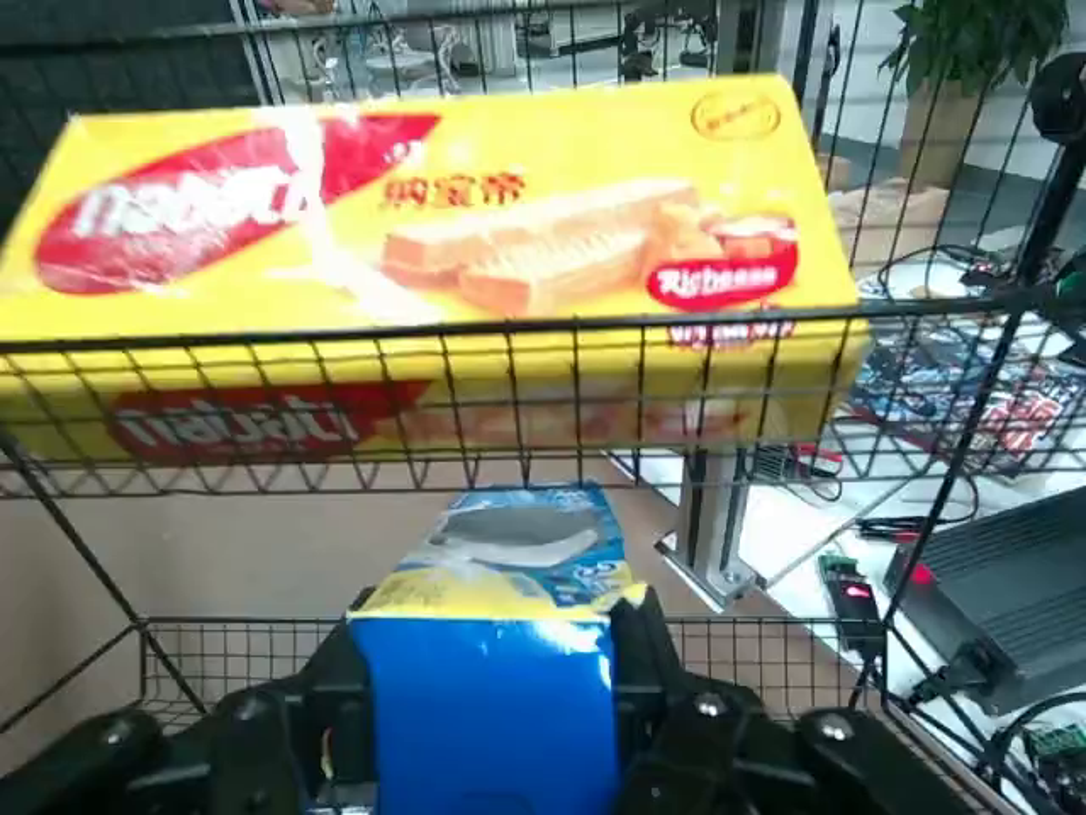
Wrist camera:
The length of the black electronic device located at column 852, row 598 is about 8.6 cm.
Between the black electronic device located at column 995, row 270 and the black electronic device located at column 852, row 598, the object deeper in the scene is the black electronic device located at column 995, row 270.
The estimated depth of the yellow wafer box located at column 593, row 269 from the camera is 14.3 cm.
